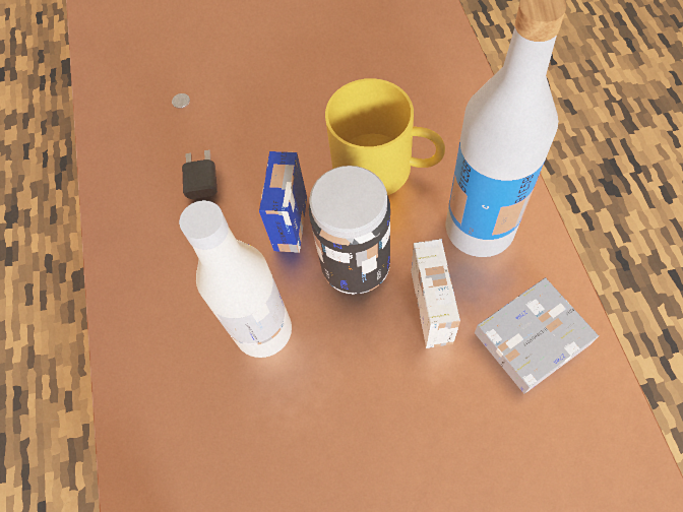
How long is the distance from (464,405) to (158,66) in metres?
0.570

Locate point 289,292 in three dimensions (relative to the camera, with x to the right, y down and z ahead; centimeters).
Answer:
(-5.5, 3.8, 64.9)

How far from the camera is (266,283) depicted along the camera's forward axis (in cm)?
50.7

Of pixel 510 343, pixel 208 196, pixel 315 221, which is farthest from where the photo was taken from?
pixel 208 196

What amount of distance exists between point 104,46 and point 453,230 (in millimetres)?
533

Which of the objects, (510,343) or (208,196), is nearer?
(510,343)

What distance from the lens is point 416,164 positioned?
2.226ft

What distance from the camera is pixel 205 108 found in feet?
2.510

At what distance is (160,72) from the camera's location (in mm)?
796

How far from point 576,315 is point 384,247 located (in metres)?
0.199

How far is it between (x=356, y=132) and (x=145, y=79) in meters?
0.289

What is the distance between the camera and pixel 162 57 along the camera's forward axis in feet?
2.648

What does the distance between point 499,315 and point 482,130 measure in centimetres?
19.7

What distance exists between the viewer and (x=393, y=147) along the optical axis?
24.25 inches

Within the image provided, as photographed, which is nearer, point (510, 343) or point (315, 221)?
point (315, 221)

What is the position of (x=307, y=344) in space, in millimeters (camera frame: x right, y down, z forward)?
(-34, 90, 622)

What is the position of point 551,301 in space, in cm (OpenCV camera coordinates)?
(20.6, 4.4, 59.6)

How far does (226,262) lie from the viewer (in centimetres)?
45.8

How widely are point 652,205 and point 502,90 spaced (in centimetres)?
137.4

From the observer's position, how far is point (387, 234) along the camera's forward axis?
56.4 centimetres

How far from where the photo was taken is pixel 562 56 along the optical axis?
6.152ft

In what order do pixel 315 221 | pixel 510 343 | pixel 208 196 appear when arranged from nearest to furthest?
pixel 315 221 → pixel 510 343 → pixel 208 196
